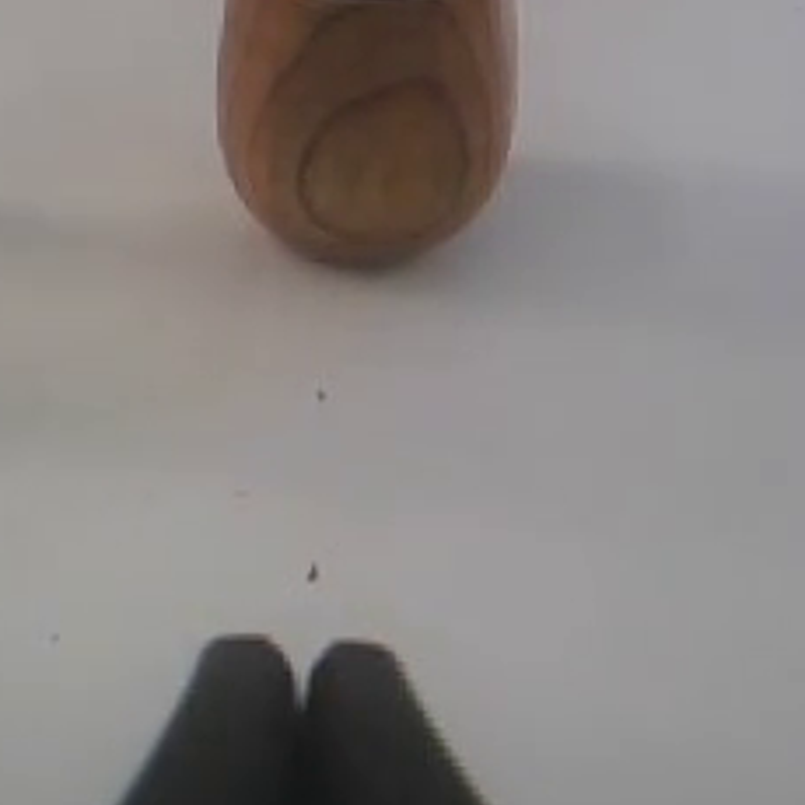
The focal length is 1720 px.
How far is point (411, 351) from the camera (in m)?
0.444
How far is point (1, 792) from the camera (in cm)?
32.8
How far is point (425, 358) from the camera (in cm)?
44.3
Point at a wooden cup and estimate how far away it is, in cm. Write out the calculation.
Location: (358, 134)
Edge pixels: (222, 75), (512, 75)
Span in the image = 512 - 222 = 290 px
True span ~ 7.5 cm
Depth = focal length * true span / span in the image = 1720 * 7.5 / 290 = 44.5 cm
